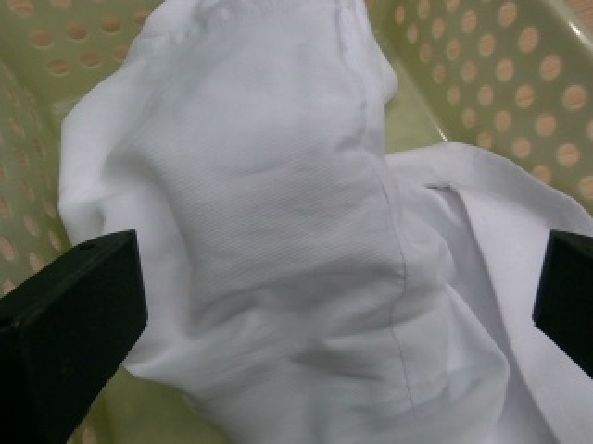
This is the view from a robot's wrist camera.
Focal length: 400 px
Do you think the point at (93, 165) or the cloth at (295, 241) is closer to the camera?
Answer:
the cloth at (295, 241)
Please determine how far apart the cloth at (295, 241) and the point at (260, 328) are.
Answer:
0.032 meters
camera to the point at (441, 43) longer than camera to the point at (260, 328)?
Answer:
yes
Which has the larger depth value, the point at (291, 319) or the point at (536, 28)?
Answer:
the point at (536, 28)
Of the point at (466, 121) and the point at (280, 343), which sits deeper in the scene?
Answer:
the point at (466, 121)
